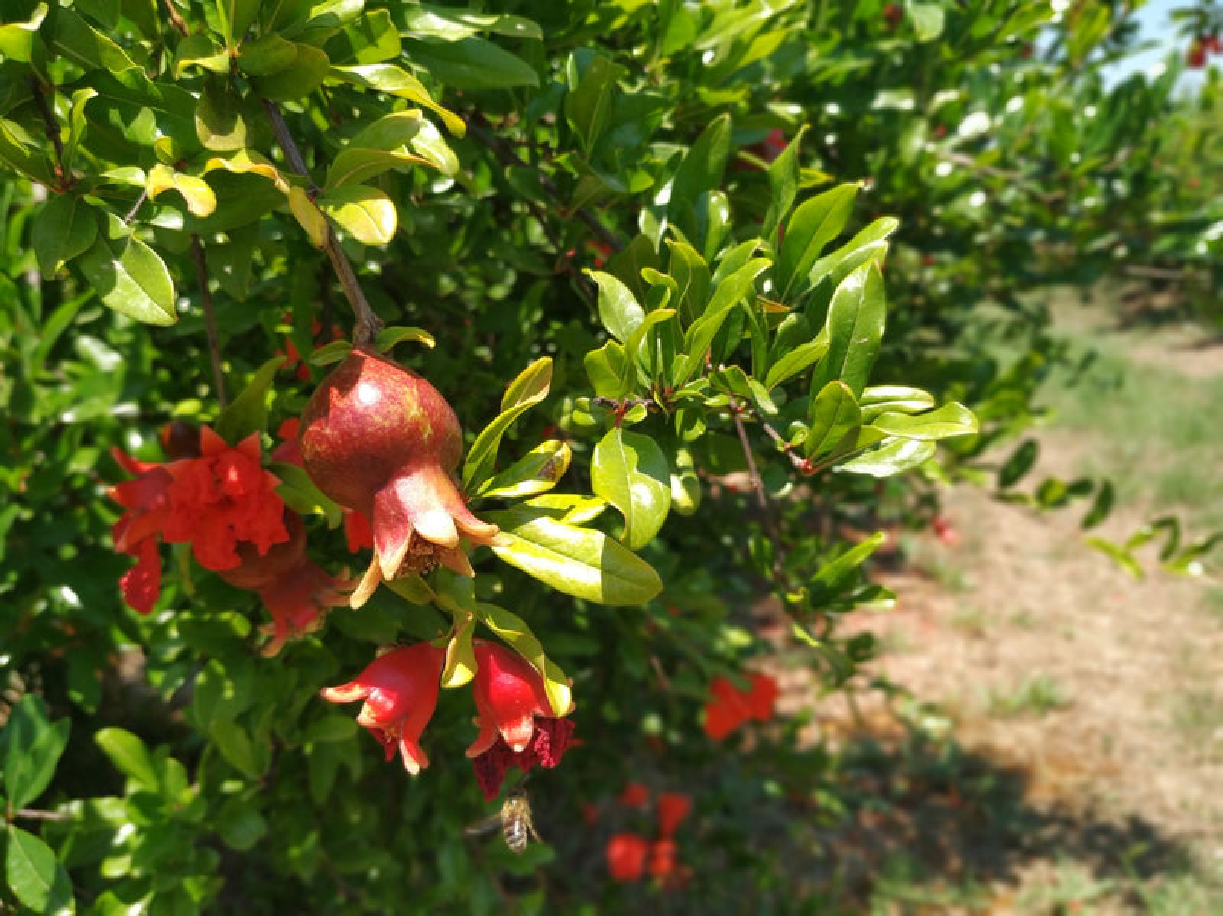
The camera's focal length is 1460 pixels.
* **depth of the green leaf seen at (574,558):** 16 inches
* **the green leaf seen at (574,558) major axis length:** 2 inches
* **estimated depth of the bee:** 17 inches
